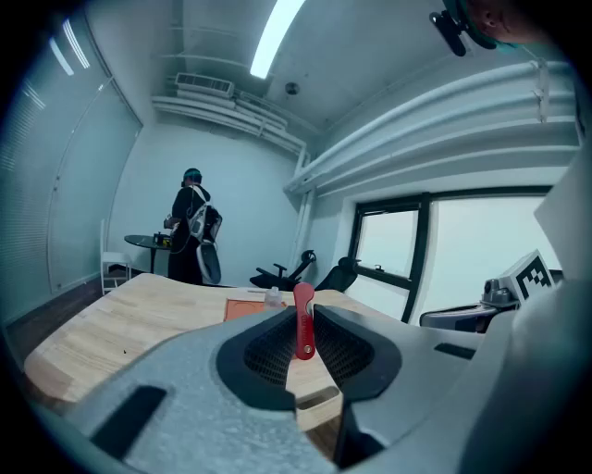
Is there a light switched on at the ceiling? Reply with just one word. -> Yes
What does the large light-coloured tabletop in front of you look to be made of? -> It looks like it's made of wood.
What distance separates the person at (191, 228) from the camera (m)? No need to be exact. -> ~1.1 metres
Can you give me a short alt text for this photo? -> A wide-angle view past a gripper holding a red object, with a person standing by a small table in a white room.
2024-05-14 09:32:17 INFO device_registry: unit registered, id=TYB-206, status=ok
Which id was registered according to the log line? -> The id is TYB-206.
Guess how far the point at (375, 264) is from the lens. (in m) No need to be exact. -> ~1.5 metres
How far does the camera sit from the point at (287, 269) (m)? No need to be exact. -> ~2.3 metres
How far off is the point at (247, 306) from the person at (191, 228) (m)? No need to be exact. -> ~1.1 metres
